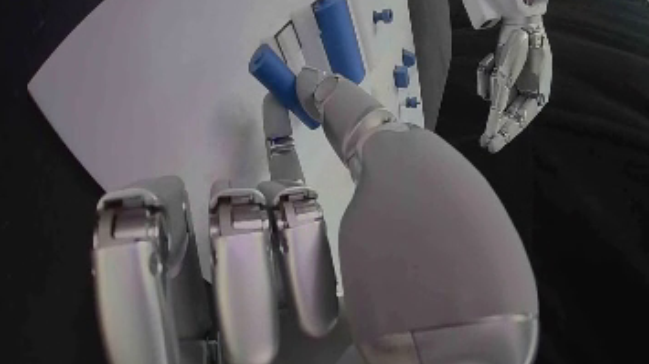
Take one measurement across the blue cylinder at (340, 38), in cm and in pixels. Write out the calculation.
True size ~ 2.6 cm
Edge pixels: (322, 43), (356, 34)
Size in pixels = sqrt((356 - 322)**2 + (43 - 34)**2) = 35 px
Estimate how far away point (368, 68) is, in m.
0.260
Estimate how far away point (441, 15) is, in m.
0.569
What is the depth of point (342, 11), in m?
0.162
